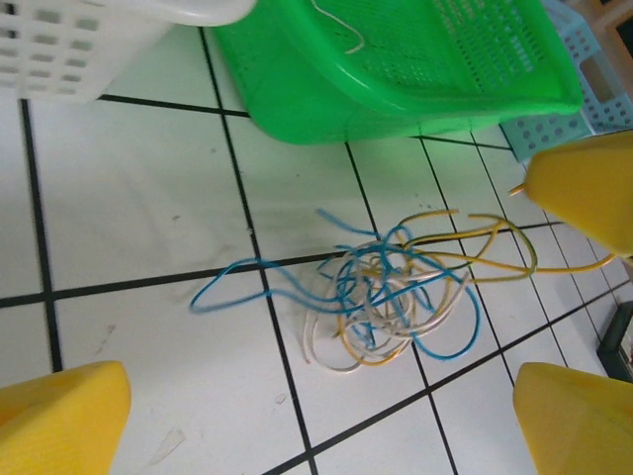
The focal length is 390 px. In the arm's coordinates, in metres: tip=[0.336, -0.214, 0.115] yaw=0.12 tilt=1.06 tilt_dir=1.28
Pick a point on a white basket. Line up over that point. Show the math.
White basket: at (64, 48)
Spot straight below the gripper: (179, 406)
Offset right in the picture ≈ -0.077 m
Offset up in the picture ≈ 0.110 m
Picture right, in the arm's axes = (cos(yaw), sin(yaw)) = (cos(0.12), sin(0.12)) = (0.993, 0.120)
Picture up, in the arm's axes = (-sin(yaw), cos(yaw)) = (-0.120, 0.993)
Move = offset right × picture right + offset up × picture up = -0.077 × (0.993, 0.120) + 0.110 × (-0.120, 0.993) = (-0.090, 0.100) m
New position = tip + move = (0.336, -0.214) + (-0.090, 0.100) = (0.246, -0.114) m
Length of the move = √((-0.090)² + 0.100²) = 0.135 m
Lined up to begin with (within 0.02 m)? 0.135 ≥ 0.02, so no
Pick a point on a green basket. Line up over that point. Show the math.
Green basket: at (440, 64)
Spot straight below the gripper: (179, 406)
Offset right in the picture ≈ 0.229 m
Offset up in the picture ≈ 0.357 m
Picture right, in the arm's axes = (cos(yaw), sin(yaw)) = (cos(0.12), sin(0.12)) = (0.993, 0.120)
Picture up, in the arm's axes = (-sin(yaw), cos(yaw)) = (-0.120, 0.993)
Move = offset right × picture right + offset up × picture up = 0.229 × (0.993, 0.120) + 0.357 × (-0.120, 0.993) = (0.185, 0.382) m
New position = tip + move = (0.336, -0.214) + (0.185, 0.382) = (0.521, 0.168) m
Length of the move = √(0.185² + 0.382²) = 0.424 m
Lined up to begin with (within 0.02 m)? 0.424 ≥ 0.02, so no
